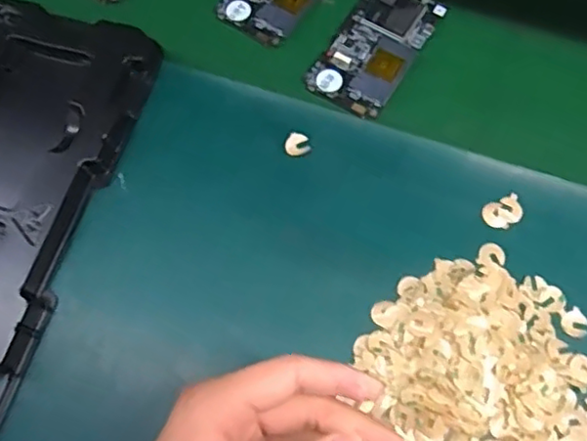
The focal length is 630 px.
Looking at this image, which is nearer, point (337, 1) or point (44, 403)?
point (44, 403)

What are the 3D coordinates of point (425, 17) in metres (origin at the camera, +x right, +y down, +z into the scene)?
(0.108, -0.166, 0.507)

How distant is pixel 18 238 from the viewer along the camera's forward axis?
1.411 feet

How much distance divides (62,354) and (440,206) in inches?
10.85

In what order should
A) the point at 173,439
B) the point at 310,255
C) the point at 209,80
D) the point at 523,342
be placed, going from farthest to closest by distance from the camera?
the point at 209,80, the point at 310,255, the point at 523,342, the point at 173,439

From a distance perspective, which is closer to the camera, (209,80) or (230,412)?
(230,412)

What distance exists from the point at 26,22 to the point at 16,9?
12 millimetres

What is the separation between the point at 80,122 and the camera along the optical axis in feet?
1.53

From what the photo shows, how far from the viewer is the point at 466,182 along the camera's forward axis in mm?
442

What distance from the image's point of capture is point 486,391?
0.39m

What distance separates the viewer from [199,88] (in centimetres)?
48.6

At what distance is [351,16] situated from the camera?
0.51 meters

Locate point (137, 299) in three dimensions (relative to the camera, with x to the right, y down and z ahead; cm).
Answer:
(-10.5, 5.3, 43.0)

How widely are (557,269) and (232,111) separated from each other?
260mm

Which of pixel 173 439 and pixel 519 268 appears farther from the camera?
pixel 519 268

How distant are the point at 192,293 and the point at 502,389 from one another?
8.29 inches

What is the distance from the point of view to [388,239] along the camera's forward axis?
0.43 m

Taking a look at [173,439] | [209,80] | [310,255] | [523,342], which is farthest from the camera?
[209,80]

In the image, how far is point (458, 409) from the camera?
1.277 feet

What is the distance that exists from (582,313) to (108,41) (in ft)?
1.30

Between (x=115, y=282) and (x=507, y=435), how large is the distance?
0.27 metres

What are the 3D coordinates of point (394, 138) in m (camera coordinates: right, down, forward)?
(0.074, -0.060, 0.455)

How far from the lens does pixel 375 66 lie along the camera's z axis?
49.0 cm
